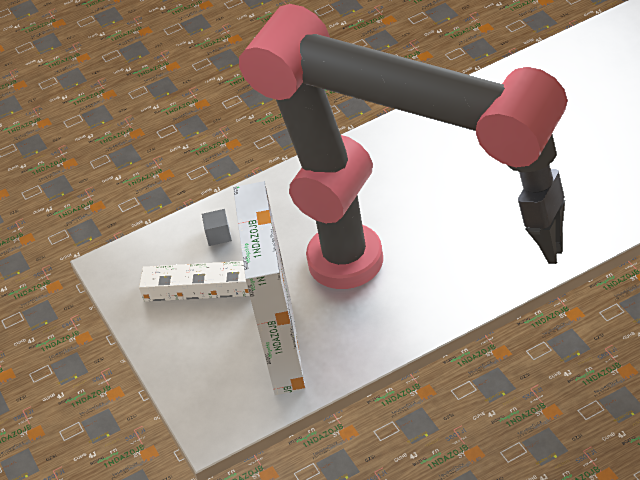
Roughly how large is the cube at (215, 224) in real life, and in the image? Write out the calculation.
Actual span ≈ 5.7 cm
Endpoints: (212, 211), (220, 243)
Apparent span = √((220 − 212)² + (243 − 211)²) = 33 px
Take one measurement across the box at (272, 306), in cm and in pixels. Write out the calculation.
Actual span ≈ 33.4 cm
Endpoints: (245, 185), (291, 391)
Apparent span = √((291 − 245)² + (391 − 185)²) = 211 px
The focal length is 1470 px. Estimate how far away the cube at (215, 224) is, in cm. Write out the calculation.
Distance = focal length × actual span ÷ apparent span = 1470 × 5.7 ÷ 33 = 253.9 cm
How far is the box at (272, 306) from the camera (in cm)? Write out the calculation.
Distance = focal length × actual span ÷ apparent span = 1470 × 33.4 ÷ 211 = 232.7 cm
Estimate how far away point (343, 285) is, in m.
2.440
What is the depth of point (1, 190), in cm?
398.0
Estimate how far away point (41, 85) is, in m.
4.267
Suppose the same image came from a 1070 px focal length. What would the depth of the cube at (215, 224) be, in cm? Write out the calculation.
Distance = focal length × actual span ÷ apparent span = 1070 × 5.7 ÷ 33 = 184.8 cm
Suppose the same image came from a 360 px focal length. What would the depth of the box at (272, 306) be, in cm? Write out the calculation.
Distance = focal length × actual span ÷ apparent span = 360 × 33.4 ÷ 211 = 57.0 cm
